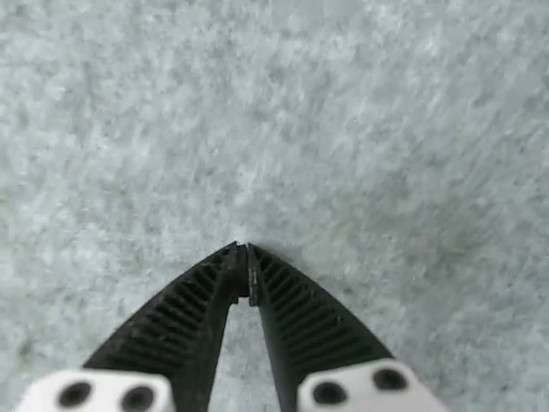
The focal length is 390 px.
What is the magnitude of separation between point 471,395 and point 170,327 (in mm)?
121

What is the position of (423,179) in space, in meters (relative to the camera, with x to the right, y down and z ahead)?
(0.045, -0.006, 0.114)

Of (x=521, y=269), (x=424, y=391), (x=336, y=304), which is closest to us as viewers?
(x=424, y=391)

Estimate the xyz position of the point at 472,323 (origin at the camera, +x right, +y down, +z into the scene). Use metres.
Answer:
(0.069, 0.042, 0.134)

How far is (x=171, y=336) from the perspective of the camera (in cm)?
9.1

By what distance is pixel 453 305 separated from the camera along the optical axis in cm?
13.1

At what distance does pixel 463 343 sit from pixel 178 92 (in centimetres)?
12.6

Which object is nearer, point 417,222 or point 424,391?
point 424,391

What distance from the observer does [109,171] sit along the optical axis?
0.370 feet

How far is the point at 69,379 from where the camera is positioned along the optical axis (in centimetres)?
7.5

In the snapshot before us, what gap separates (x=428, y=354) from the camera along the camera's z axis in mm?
140

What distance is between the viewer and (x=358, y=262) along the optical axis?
0.409 ft

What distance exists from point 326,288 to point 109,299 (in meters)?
0.072

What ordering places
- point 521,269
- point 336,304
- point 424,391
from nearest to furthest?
point 424,391 < point 336,304 < point 521,269

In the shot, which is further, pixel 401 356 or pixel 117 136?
pixel 401 356

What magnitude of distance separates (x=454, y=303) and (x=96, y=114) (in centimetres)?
12.5

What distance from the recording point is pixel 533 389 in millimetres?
146

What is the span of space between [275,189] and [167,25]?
0.169ft

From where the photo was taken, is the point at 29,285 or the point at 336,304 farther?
the point at 29,285

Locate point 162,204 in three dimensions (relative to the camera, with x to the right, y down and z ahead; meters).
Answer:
(-0.032, 0.001, 0.117)

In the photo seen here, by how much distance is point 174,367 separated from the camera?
0.083 meters

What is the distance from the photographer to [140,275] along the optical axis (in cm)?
12.6
